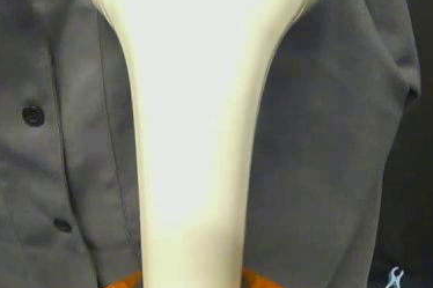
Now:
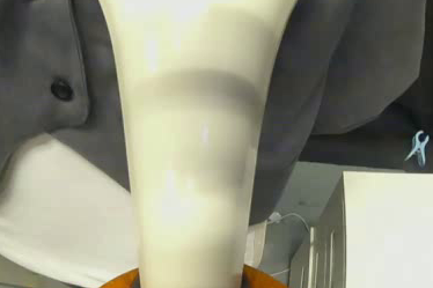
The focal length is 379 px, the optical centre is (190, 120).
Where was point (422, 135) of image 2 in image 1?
[397, 271]
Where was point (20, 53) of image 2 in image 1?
out of view
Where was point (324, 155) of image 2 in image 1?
out of view
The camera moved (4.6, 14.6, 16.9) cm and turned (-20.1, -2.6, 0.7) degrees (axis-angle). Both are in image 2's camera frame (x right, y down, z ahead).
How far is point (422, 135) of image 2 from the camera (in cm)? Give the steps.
Match in image 1: (397, 271)
Lens distortion: too large to triangulate
Depth by eye ~ 111.8 cm
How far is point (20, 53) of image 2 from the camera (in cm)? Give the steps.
Match in image 1: out of view, so can't triangulate
Depth by eye ~ 20.9 cm
